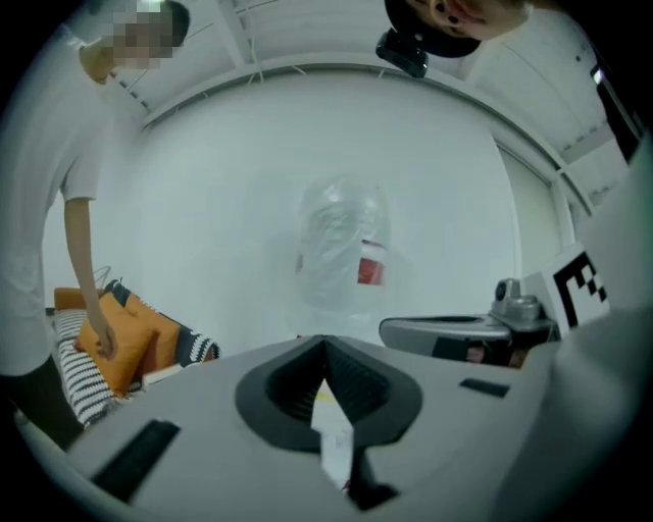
- What's the range from the camera to the bottle near (342, 251)?
- 34.8 centimetres.
- Which is more close to camera, pixel (318, 222) or pixel (215, 270)?
- Pixel (318, 222) is the nearer one.
- What's the as-the-crow-flies distance from pixel (215, 270) to the bottle near (342, 251)?
- That's roughly 58.6 centimetres.
- closest to cam between pixel (450, 281) and pixel (386, 363)?
- It's pixel (386, 363).
- What's the depth to pixel (438, 260)?
- Close to 53.0 centimetres.
- How much distance separates the camera from pixel (432, 206)?
- It's roughly 54.3 centimetres from the lens.
- For this image, determine the depth of pixel (421, 158).
- Somewhere near 55.9 centimetres.
